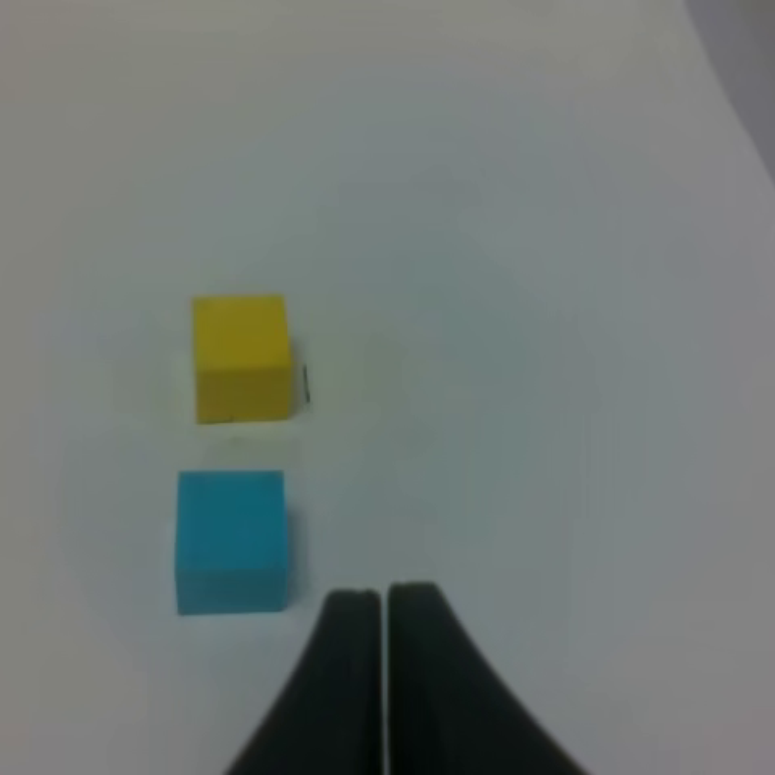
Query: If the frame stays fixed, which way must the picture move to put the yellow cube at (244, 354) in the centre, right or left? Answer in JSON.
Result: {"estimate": "right"}
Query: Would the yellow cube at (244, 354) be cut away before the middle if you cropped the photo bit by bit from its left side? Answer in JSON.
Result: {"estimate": "yes"}
